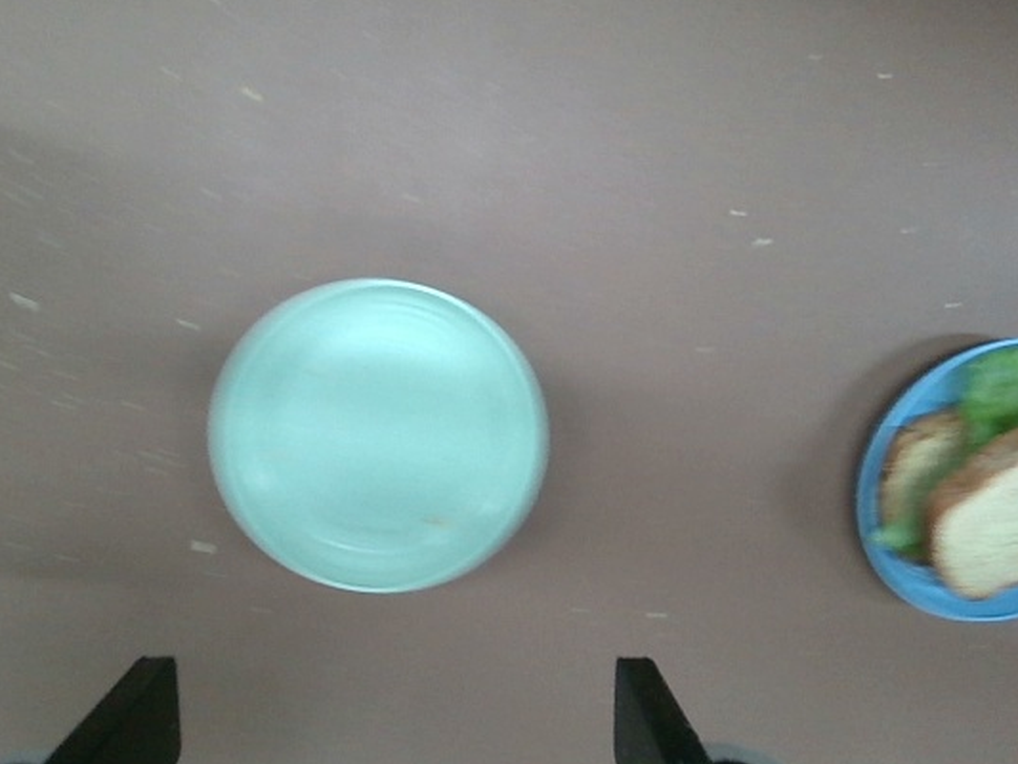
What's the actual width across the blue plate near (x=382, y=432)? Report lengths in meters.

0.209 meters

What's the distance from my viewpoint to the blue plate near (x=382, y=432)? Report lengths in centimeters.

47.3 centimeters

